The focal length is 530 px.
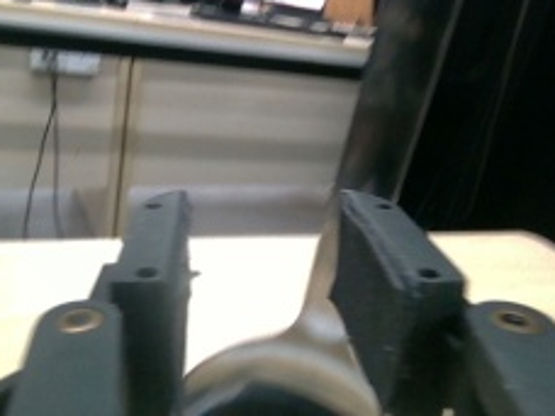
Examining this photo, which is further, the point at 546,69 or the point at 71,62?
the point at 546,69

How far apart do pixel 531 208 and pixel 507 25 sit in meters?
0.478

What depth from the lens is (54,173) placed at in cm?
136.5

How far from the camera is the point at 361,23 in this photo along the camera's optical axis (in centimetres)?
220.3

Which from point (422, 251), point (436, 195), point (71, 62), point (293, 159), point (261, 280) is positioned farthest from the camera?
point (293, 159)

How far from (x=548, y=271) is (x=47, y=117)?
3.783 feet

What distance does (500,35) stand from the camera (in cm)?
135.7

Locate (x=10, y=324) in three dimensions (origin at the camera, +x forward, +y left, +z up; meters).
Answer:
(0.352, 0.188, -0.083)

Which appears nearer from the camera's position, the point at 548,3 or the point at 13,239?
the point at 548,3

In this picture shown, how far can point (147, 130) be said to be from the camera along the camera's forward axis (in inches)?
57.94

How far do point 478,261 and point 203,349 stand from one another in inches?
14.33

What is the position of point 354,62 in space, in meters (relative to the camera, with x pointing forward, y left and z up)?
(1.244, -0.173, 0.338)

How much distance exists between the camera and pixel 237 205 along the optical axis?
6.575 feet

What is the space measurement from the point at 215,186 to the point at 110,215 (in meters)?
0.342

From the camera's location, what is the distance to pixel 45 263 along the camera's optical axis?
42.5cm

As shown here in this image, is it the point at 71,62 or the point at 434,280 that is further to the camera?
the point at 71,62

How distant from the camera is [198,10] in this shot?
5.284 feet

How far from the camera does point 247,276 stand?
478 millimetres

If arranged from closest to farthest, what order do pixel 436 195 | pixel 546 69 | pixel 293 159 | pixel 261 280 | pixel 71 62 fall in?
pixel 261 280, pixel 71 62, pixel 546 69, pixel 436 195, pixel 293 159

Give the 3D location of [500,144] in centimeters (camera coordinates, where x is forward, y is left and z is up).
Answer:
(149.9, -59.2, 17.1)

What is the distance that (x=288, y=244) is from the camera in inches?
21.65

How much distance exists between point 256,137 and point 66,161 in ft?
1.915

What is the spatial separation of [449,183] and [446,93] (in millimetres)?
257
